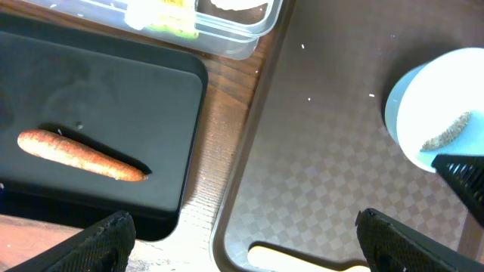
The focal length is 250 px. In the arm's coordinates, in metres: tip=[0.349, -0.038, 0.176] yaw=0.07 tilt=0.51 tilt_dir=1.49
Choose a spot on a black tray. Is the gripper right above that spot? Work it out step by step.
Black tray: pixel (123, 86)
Going straight down, the gripper lands at: (229, 173)
Gap right in the image ≈ -0.120 m
Gap up in the image ≈ 0.098 m
Image right, in the arm's axes = (cos(yaw), sin(yaw)) = (cos(0.07), sin(0.07)) = (0.998, 0.070)
Image up, in the arm's axes = (-sin(yaw), cos(yaw)) = (-0.070, 0.998)
Move = gap right · image right + gap up · image up = -0.120 · (0.998, 0.070) + 0.098 · (-0.070, 0.998) = (-0.127, 0.089) m
New position = tip + move = (0.349, -0.038) + (-0.127, 0.089) = (0.222, 0.051) m
Length of the move = √((-0.127)² + 0.089²) = 0.155 m
Lined up (within 0.02 m)? 0.155 ≥ 0.02, so no
